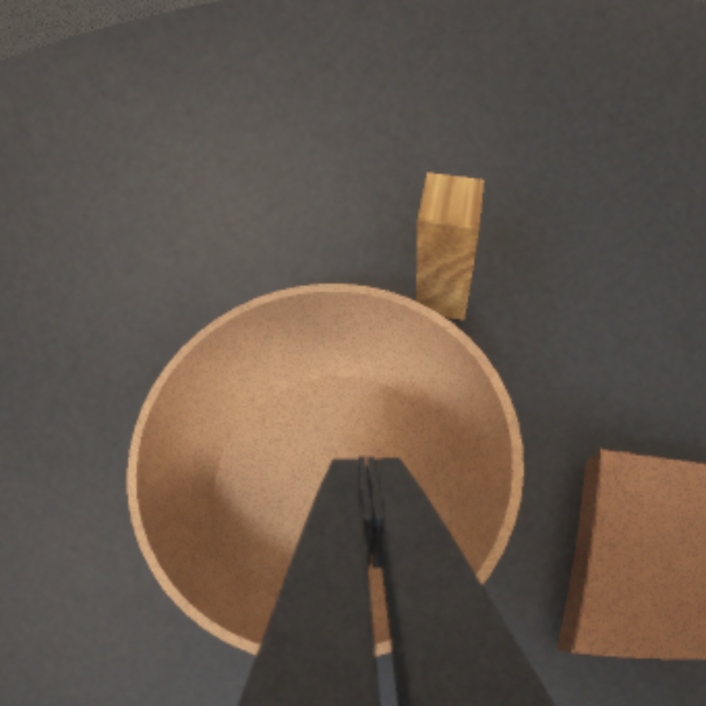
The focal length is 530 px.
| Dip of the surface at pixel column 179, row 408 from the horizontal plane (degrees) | 81 |
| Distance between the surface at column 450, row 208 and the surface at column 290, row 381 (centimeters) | 10 |
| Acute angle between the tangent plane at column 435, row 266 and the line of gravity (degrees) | 0 |
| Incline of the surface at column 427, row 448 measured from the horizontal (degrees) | 0 |
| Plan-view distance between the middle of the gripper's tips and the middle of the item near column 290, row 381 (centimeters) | 2 |
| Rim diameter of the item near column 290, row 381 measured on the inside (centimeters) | 13 |
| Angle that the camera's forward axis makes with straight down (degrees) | 28 |
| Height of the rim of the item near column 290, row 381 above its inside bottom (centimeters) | 5 |
